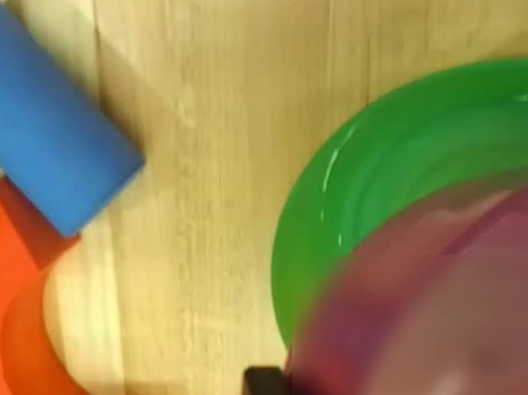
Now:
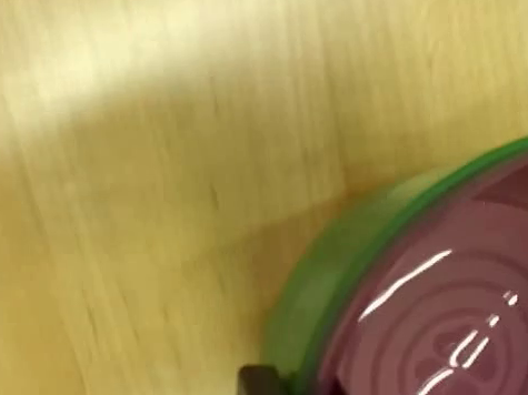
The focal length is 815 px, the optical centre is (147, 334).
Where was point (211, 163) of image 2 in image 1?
out of view
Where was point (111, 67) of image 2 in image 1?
out of view
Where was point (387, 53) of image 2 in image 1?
out of view
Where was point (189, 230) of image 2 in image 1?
out of view
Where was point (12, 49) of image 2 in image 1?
out of view
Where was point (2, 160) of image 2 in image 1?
out of view
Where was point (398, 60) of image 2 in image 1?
out of view
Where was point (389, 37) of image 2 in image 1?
out of view
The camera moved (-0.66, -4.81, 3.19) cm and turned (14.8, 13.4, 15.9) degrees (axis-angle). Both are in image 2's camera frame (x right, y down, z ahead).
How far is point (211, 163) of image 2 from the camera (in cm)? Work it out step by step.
Match in image 1: out of view, so can't triangulate
Depth ~ 22.0 cm
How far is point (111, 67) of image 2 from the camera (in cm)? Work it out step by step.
Match in image 1: out of view, so can't triangulate
Depth ~ 21.5 cm
